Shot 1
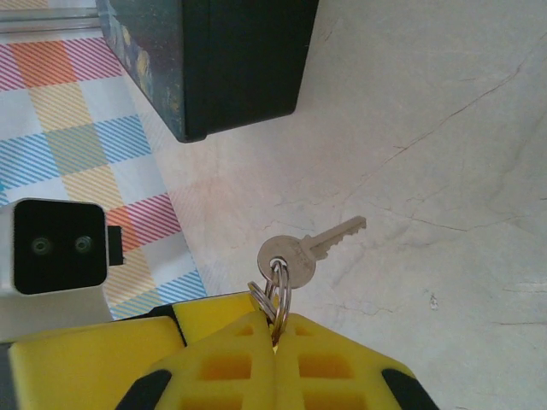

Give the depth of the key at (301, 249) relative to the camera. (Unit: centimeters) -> around 11.0 cm
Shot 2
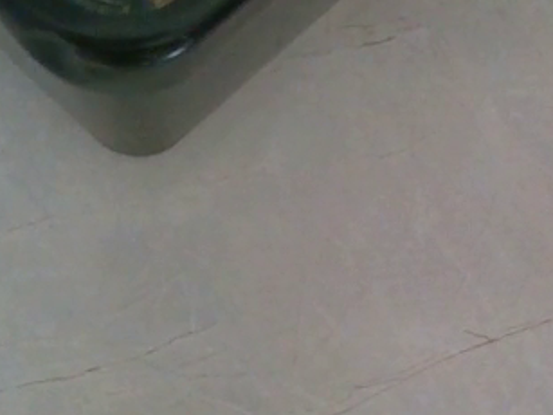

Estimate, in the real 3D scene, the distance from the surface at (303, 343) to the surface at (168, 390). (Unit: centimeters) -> around 3.3 cm
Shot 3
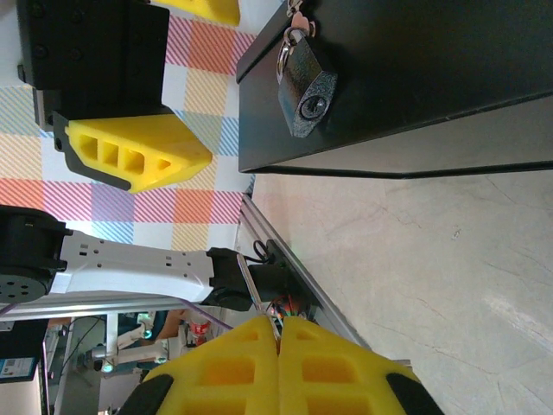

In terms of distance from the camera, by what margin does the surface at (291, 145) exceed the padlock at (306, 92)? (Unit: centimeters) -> around 3.8 cm
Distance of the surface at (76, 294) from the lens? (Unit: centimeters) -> around 72.7 cm
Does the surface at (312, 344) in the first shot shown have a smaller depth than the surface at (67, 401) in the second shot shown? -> yes
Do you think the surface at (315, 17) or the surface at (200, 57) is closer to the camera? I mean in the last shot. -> the surface at (315, 17)
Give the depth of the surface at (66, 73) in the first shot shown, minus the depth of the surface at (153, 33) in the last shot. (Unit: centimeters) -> 47.6 cm
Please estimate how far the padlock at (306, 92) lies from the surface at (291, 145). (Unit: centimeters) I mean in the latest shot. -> around 4.1 cm
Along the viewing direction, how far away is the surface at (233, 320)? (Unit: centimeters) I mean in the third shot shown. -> around 75.9 cm
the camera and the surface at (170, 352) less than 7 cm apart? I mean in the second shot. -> no
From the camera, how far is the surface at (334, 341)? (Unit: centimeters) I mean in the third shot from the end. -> around 7.3 cm
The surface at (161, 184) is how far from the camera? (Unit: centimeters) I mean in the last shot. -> around 15.6 cm
